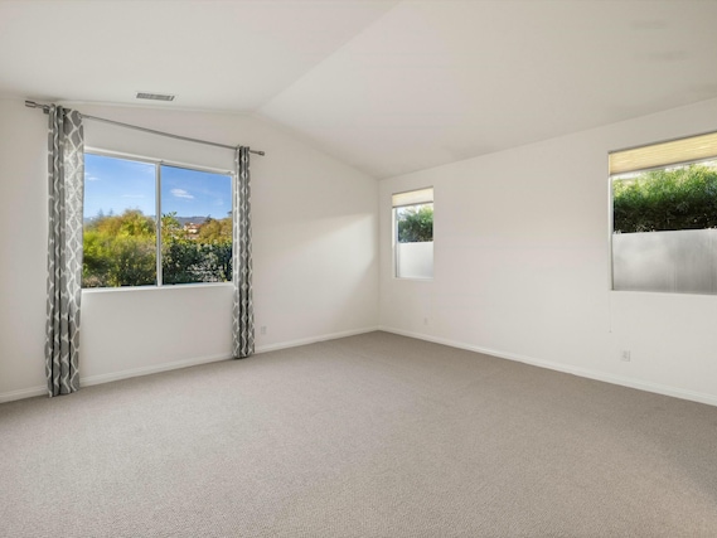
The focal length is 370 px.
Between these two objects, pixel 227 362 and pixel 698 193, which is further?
pixel 227 362

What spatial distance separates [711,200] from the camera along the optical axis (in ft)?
11.1

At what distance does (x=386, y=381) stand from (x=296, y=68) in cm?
332

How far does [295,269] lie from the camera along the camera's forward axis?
554 centimetres

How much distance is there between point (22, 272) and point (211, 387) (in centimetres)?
205

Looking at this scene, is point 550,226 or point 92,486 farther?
point 550,226

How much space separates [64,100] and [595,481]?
5.35 meters

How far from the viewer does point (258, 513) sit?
191cm

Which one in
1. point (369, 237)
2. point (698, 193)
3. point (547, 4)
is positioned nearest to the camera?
point (547, 4)

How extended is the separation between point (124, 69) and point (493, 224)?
4.37 metres

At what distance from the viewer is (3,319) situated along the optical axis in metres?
3.39

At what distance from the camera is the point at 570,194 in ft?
13.9

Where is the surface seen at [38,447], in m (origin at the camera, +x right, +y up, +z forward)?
(-2.22, -1.24, 2.57)

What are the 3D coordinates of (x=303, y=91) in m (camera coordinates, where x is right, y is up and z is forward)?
(-0.63, 2.02, 4.25)

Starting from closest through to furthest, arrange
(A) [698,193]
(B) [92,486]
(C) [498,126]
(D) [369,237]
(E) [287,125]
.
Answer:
(B) [92,486], (A) [698,193], (C) [498,126], (E) [287,125], (D) [369,237]

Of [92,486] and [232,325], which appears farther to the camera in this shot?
[232,325]

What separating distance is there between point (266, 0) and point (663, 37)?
9.29 feet

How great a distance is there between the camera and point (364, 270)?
6479mm

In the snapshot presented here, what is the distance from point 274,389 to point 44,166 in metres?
3.10

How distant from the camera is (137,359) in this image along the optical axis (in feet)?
13.7

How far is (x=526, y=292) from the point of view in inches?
184

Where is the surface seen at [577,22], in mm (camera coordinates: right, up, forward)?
(1574, 1775, 2716)

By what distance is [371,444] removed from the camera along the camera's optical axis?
2625mm
